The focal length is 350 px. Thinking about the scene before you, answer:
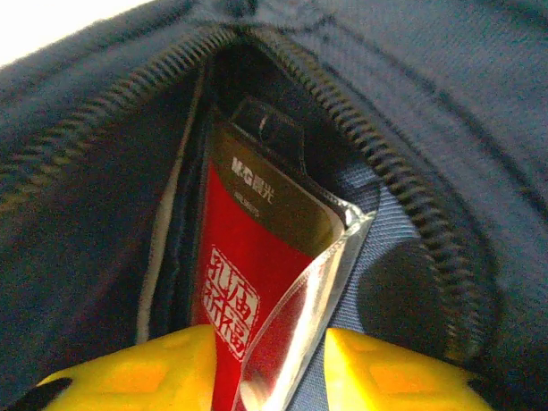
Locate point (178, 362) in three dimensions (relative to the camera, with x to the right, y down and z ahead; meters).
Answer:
(-0.019, 0.032, 0.070)

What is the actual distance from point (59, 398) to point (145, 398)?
1.4 cm

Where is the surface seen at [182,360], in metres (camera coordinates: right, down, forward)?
(-0.019, 0.032, 0.071)

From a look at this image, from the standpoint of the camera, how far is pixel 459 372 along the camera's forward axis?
0.07m

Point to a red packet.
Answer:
(251,260)

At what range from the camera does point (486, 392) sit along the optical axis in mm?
61

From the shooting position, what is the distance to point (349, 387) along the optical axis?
0.07m

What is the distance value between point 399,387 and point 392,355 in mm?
11

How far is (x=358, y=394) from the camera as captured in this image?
0.06 meters

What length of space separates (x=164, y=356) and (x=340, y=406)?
0.04 metres

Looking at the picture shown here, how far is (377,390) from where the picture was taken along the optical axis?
0.06 meters

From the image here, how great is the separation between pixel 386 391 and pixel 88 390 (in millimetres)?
52

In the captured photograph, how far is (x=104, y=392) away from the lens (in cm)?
6.0

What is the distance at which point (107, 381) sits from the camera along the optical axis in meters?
0.06

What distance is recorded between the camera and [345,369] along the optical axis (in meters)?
0.07
